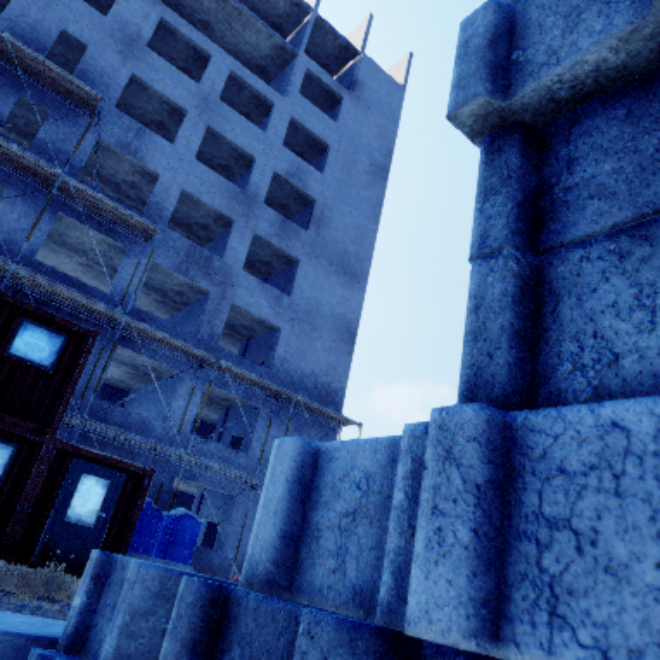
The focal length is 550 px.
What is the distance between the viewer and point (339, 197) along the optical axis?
31328 millimetres

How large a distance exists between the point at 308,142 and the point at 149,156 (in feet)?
37.1

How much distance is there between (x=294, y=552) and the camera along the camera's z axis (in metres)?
1.35

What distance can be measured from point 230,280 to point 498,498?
2518 centimetres

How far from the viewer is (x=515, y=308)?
112cm

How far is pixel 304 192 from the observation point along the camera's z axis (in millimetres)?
29787

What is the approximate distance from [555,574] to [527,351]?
0.42 metres

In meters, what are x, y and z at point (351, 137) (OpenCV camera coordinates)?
(1.24, -11.68, 33.16)

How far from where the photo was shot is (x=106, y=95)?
23.5 metres

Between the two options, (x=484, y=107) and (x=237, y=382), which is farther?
(x=237, y=382)

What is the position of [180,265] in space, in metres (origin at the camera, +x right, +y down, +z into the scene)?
(-6.60, -2.88, 24.00)

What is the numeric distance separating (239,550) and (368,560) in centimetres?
2370

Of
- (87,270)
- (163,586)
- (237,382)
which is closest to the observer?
(163,586)

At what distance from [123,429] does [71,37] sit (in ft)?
55.3

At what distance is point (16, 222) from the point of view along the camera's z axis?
2007 cm

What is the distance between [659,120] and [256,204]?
27325mm

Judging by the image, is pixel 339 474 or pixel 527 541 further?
pixel 339 474

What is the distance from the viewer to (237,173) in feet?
99.1

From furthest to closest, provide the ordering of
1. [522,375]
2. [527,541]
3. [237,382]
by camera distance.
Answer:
[237,382]
[522,375]
[527,541]

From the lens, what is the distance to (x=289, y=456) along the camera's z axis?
4.73 ft

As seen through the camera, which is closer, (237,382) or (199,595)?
(199,595)

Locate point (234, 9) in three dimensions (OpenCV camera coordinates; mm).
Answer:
(-5371, -17825, 30113)

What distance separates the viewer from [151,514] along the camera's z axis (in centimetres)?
1737
